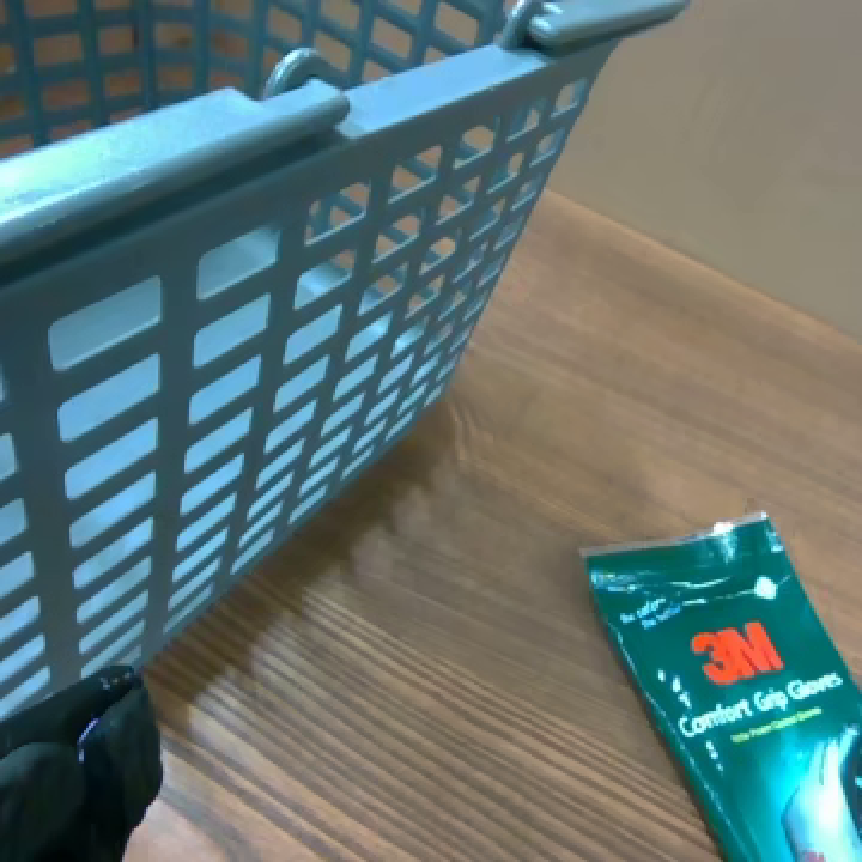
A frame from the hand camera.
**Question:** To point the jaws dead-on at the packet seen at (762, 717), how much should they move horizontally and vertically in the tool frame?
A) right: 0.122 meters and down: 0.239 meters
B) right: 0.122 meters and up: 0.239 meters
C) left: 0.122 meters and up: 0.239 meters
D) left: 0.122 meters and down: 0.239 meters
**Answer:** A

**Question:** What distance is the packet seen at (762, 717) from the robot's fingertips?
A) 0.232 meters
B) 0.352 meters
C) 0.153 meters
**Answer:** B

